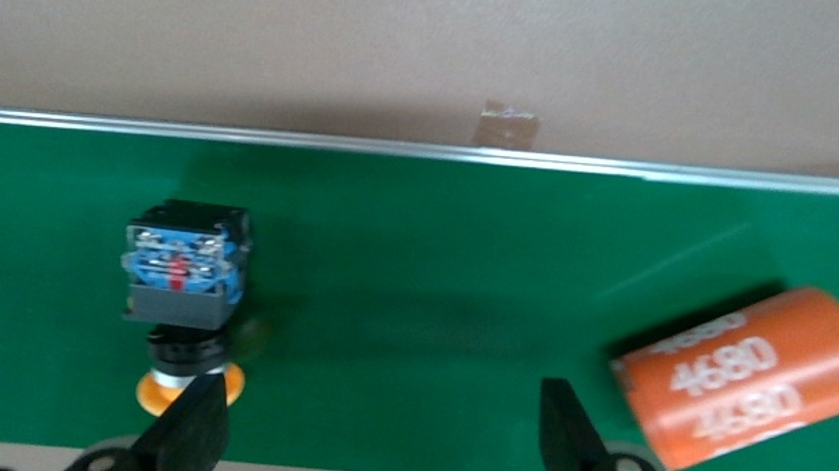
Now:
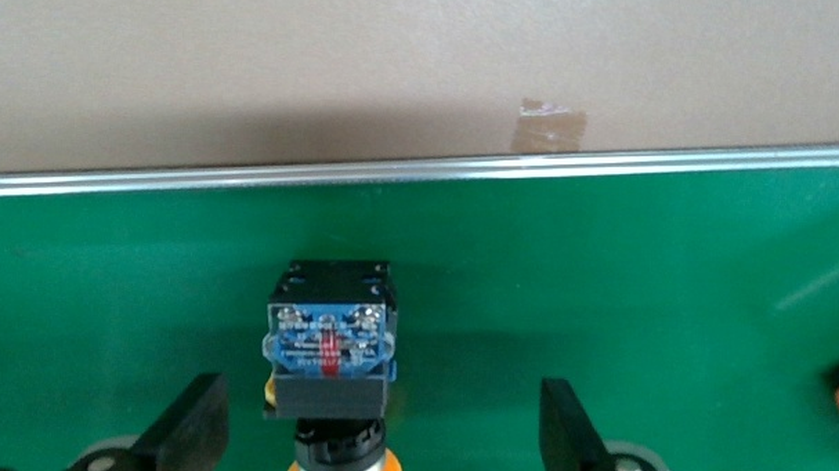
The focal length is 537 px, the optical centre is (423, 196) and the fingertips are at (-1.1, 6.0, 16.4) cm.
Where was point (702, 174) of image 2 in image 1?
[613, 177]
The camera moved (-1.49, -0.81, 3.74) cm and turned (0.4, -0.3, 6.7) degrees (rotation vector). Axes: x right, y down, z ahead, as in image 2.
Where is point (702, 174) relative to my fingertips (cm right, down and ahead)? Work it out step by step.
Match in image 1: (613, 177)
Lens distortion: small
Corrected for the turn = (613, 177) rotated by (-0.4, 0.3, -6.7) degrees = (613, 158)
Shift in x = 613 - 702 = -89 px
Pixels from centre = 613 - 423 = 190 px
Depth = (focal length × move right - pixels from centre × move ahead) / shift = (537 × (-1.49) - 190 × 3.74) / (-89) = (-800.13 - 710.6) / (-89) = -1510.73 / (-89) = 17.0 cm
Right of the camera = (x - centre x) × depth / focal length = (702 - 423) × 17.0 / 537 = 8.8 cm
Down from the camera = (y - centre y) × depth / focal length = (174 - 196) × 17.0 / 537 = -0.7 cm
Offset = (right, down, depth) - fingertips = (8.8, -0.7, 17.0) - (-1.1, 6.0, 16.4) = (9.9, -6.7, 0.6) cm
Would closing now pinch that exact spot? no
